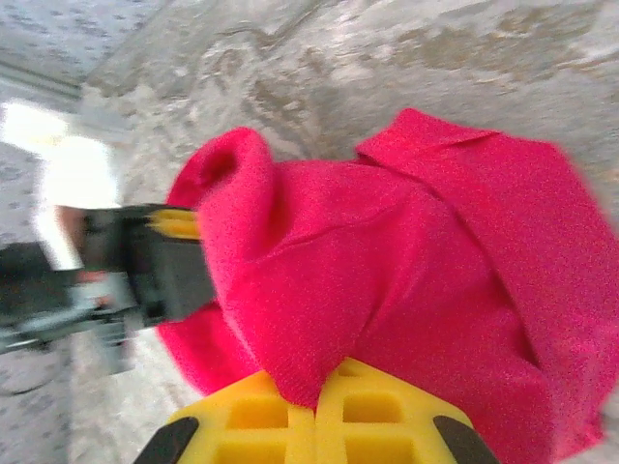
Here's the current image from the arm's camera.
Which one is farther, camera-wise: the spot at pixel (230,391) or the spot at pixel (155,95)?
The spot at pixel (155,95)
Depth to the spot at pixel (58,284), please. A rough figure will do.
0.19 m
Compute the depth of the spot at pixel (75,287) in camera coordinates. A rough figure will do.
0.19 m
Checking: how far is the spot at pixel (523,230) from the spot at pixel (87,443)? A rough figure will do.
0.68 m
